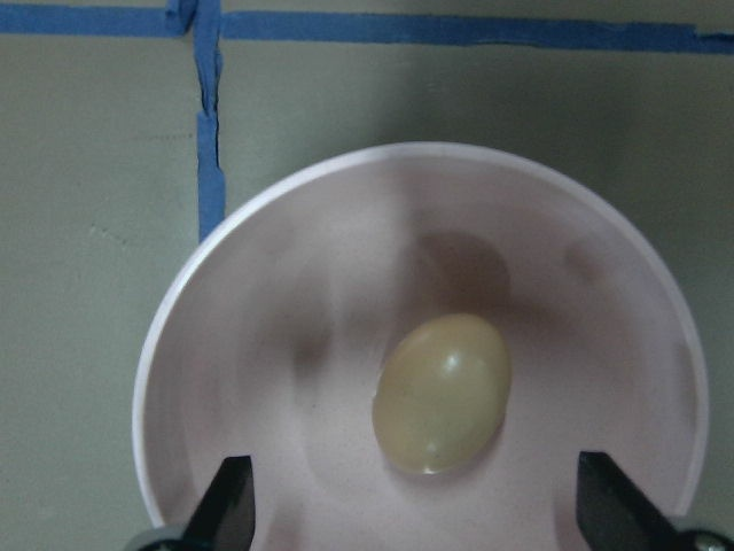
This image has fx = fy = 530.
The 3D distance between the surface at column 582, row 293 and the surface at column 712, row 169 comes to 0.084 m.
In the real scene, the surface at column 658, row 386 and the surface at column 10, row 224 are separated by 0.223 m, point to point.
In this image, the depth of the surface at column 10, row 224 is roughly 0.195 m.
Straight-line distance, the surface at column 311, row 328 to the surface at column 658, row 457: 0.118 m.
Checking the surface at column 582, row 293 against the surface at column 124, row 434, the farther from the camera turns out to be the surface at column 124, row 434.
